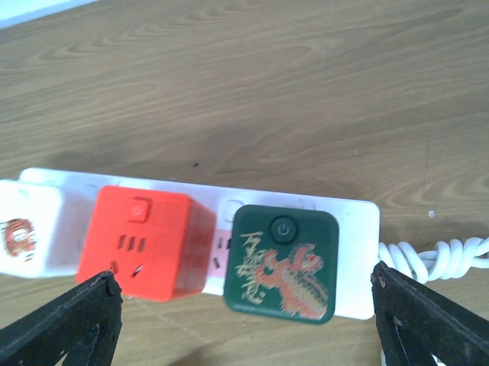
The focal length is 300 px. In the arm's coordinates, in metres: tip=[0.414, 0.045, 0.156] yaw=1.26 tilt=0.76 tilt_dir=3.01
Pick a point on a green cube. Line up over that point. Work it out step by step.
Green cube: pixel (283, 263)
Where the gripper would land: (265, 282)
Gap right in the image ≈ 0.009 m
Gap up in the image ≈ 0.009 m
Image right, in the arm's axes = (cos(yaw), sin(yaw)) = (cos(1.26), sin(1.26)) = (0.306, 0.952)
Image up, in the arm's axes = (-sin(yaw), cos(yaw)) = (-0.952, 0.306)
Move = gap right × image right + gap up × image up = 0.009 × (0.306, 0.952) + 0.009 × (-0.952, 0.306) = (-0.006, 0.011) m
New position = tip + move = (0.414, 0.045) + (-0.006, 0.011) = (0.408, 0.056) m
Distance to move = √((-0.006)² + 0.011²) = 0.013 m
Lined up already (within 0.02 m)? 0.013 < 0.02, so yes
